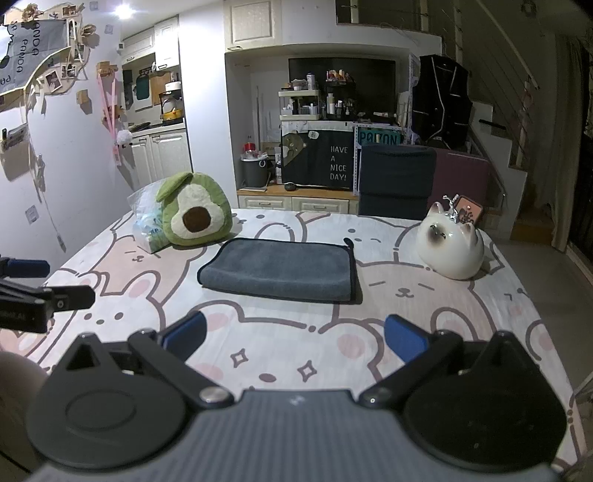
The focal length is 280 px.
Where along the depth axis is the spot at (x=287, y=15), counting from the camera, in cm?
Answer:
146.7 cm.
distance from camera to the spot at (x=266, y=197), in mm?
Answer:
It's 2358 mm away.
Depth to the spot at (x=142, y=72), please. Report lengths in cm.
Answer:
230.1 cm, roughly.
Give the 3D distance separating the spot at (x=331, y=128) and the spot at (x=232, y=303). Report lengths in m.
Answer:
About 1.914 m.
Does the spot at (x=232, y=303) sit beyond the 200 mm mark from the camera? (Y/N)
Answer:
Y.
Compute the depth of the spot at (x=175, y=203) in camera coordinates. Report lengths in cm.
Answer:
Maybe 61.3 cm.
